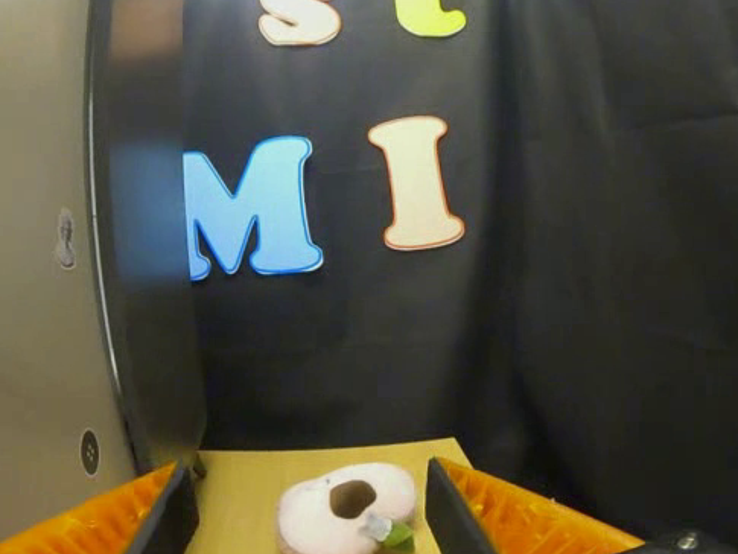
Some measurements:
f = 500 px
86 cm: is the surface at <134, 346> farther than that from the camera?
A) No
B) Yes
A) No
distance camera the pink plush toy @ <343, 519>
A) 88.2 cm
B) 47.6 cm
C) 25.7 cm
B) 47.6 cm
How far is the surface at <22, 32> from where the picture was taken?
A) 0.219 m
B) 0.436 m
A) 0.219 m
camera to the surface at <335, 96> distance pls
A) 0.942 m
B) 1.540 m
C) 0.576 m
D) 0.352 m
A) 0.942 m
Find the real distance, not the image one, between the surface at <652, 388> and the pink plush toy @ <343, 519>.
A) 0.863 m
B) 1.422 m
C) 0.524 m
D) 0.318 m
C) 0.524 m
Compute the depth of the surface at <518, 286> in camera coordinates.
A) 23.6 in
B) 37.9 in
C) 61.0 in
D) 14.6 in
B) 37.9 in
